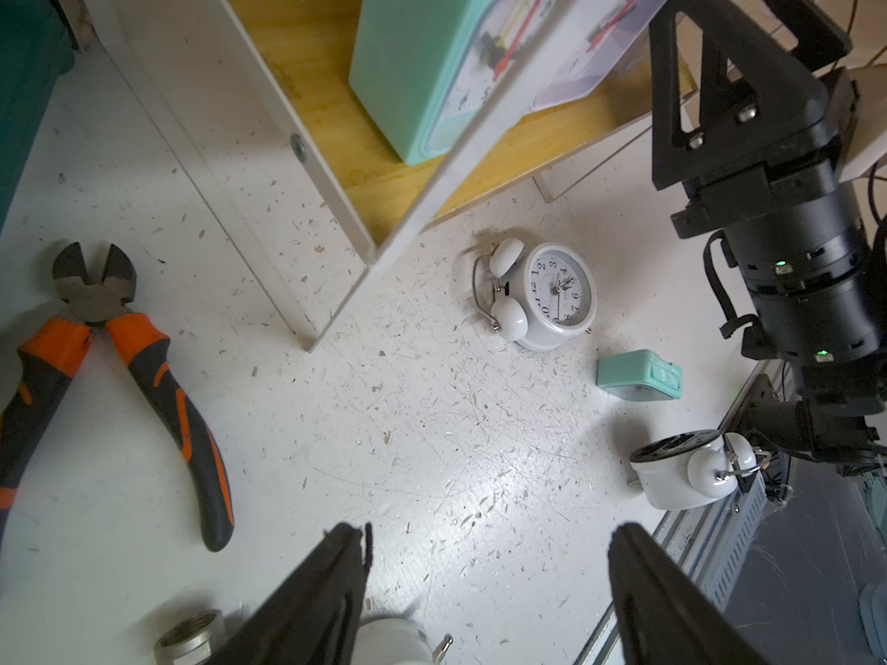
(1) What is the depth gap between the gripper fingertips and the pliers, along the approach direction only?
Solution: 8.1 centimetres
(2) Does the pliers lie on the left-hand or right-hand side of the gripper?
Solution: left
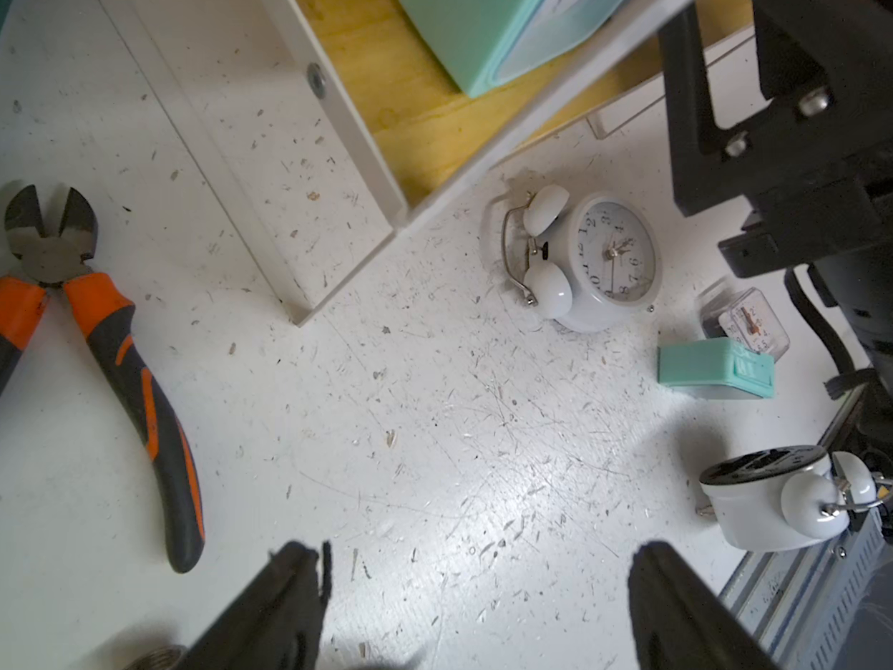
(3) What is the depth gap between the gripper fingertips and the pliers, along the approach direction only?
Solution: 9.1 centimetres
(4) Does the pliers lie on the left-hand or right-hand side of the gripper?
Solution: left
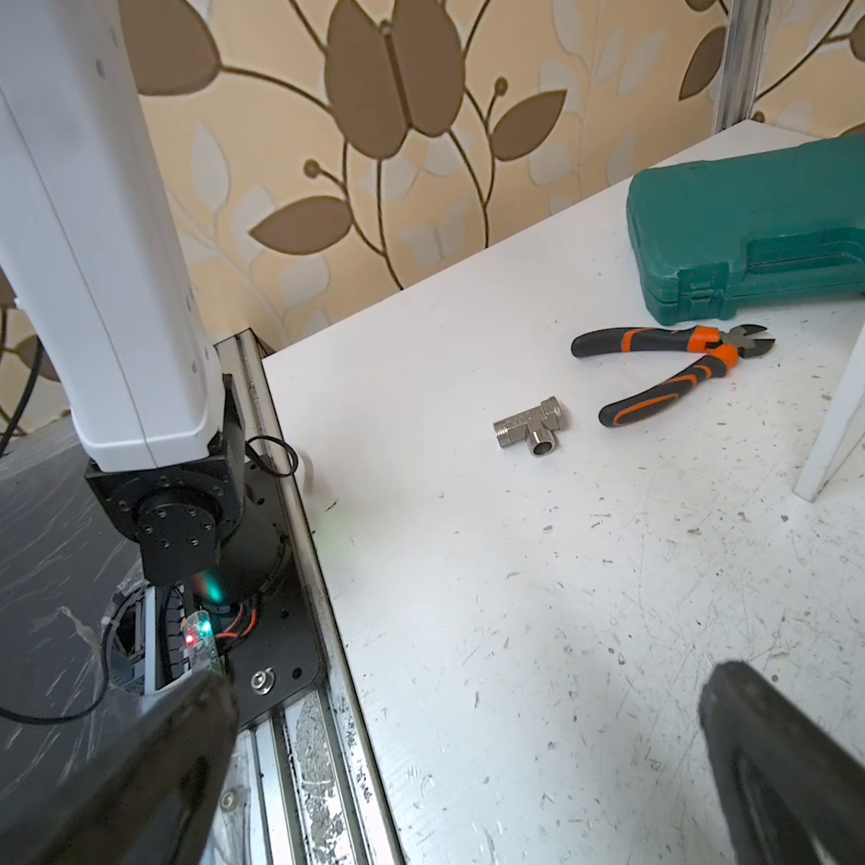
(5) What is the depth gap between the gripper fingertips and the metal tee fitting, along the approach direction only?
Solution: 27.0 centimetres
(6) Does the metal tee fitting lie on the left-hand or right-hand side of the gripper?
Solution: right
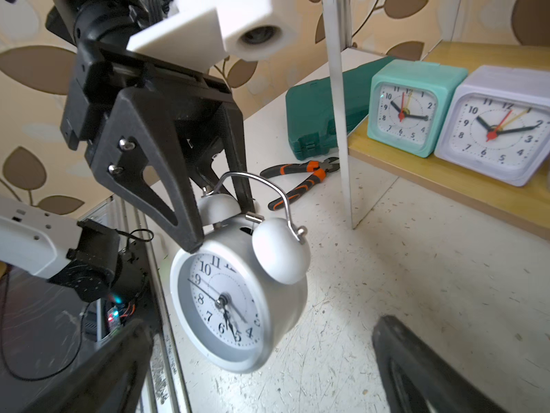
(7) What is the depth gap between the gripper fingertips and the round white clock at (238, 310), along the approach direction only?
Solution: 2.6 centimetres
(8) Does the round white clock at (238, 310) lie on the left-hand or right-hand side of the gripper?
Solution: left
